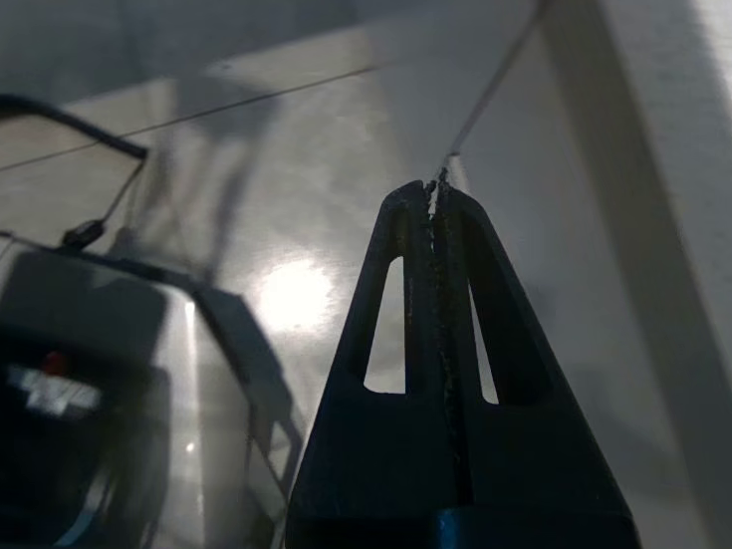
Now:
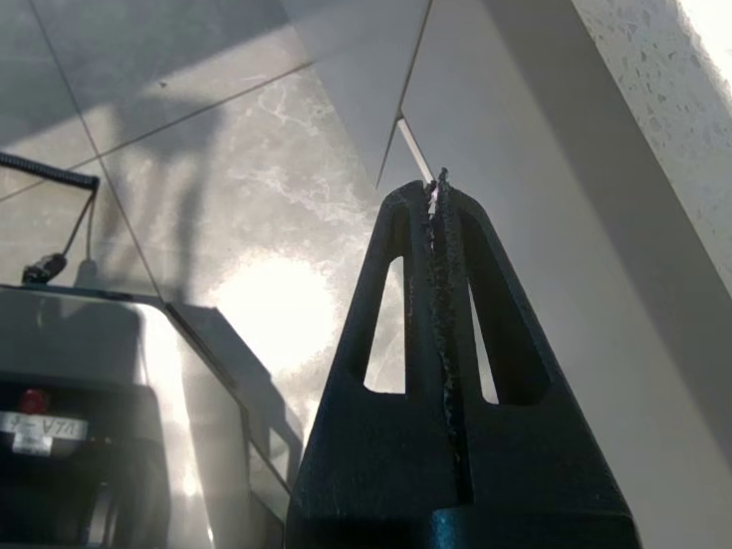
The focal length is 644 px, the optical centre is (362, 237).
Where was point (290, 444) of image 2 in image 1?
[292, 441]
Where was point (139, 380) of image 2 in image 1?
[156, 361]
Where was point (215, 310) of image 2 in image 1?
[240, 298]
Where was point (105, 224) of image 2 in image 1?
[148, 195]
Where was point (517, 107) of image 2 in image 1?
[575, 194]
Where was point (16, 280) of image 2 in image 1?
[55, 240]
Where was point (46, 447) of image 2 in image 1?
[58, 410]
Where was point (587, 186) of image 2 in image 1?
[632, 294]
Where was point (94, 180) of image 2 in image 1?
[144, 151]
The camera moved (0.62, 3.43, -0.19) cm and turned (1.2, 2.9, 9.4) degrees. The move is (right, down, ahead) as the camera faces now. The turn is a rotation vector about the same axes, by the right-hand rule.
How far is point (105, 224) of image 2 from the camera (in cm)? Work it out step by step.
Match in image 1: (148, 195)
Lens distortion: small
Corrected for the turn = (148, 195) rotated by (-1.2, -2.9, -9.4) degrees = (108, 247)
Parallax in y = 247 - 224 = 23 px
Pixels from centre = 247 - 237 = 10 px
Depth = (focal length · move down - pixels from centre · move ahead) / parallax = (644 · 3.43 - 10 · (-0.19)) / 23 = (2208.92 - (-1.9)) / 23 = 2210.82 / 23 = 96.1 cm
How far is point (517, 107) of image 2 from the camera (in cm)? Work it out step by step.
Match in image 1: (575, 194)
Lens distortion: small
Corrected for the turn = (575, 194) rotated by (-1.2, -2.9, -9.4) degrees = (531, 177)
Parallax in y = 177 - 107 = 70 px
Pixels from centre = 177 - 237 = -60 px
Depth = (focal length · move down - pixels from centre · move ahead) / parallax = (644 · 3.43 - (-60) · (-0.19)) / 70 = (2208.92 - 11.4) / 70 = 2197.52 / 70 = 31.4 cm
